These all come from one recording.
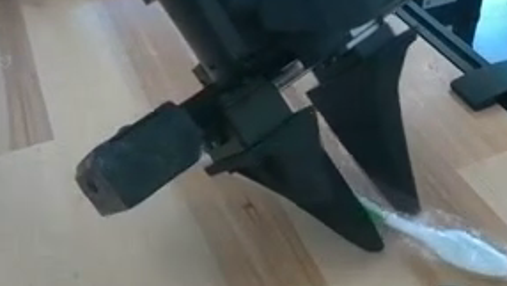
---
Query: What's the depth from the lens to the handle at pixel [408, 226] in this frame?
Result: 25.0 centimeters.
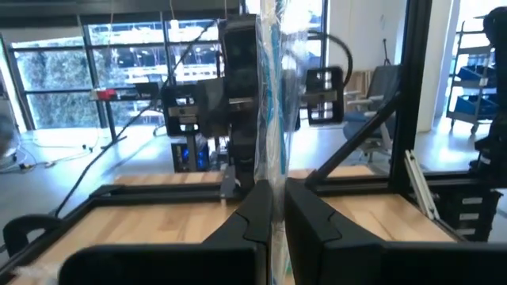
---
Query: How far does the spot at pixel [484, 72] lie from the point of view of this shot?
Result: 325.9 centimeters.
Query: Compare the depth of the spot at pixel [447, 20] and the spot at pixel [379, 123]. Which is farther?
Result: The spot at pixel [447, 20].
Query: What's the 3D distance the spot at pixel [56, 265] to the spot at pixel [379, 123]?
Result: 66.3 centimeters.
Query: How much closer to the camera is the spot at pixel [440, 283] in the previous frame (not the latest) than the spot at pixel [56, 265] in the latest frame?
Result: 19.2 centimeters.
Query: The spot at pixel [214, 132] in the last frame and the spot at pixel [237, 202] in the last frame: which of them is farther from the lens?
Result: The spot at pixel [237, 202] in the last frame.
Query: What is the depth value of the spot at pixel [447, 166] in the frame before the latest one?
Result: 27.8 centimeters.
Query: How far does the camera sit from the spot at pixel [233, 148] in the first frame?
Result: 22.0 centimeters.
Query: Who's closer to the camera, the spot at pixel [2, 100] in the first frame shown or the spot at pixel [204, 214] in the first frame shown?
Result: The spot at pixel [204, 214] in the first frame shown.
